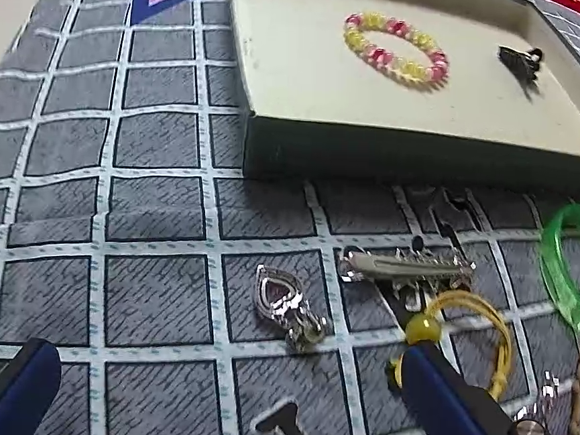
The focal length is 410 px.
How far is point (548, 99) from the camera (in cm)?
23.9
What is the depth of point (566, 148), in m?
0.211
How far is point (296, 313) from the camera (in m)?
0.144
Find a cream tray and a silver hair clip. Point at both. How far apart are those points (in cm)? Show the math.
Cream tray: pixel (327, 90), depth ≈ 21.1 cm
Silver hair clip: pixel (283, 305), depth ≈ 14.6 cm
Gap in the image plane ≈ 10.6 cm
Depth gap = 21.1 - 14.6 = 6.5 cm
Distance = √(gap in the image plane² + depth gap²) = √(10.6² + 6.5²) = 12.4 cm
